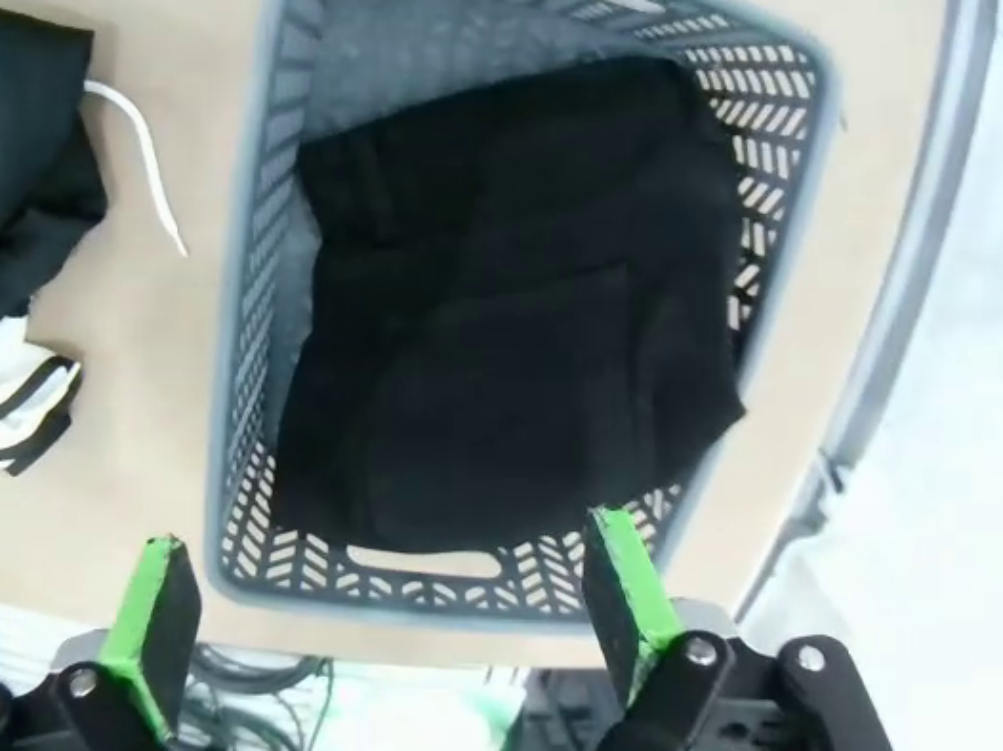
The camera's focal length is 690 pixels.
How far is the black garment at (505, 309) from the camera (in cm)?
32.2
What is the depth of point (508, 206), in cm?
31.0
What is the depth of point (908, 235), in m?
1.31
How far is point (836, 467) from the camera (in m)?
1.52
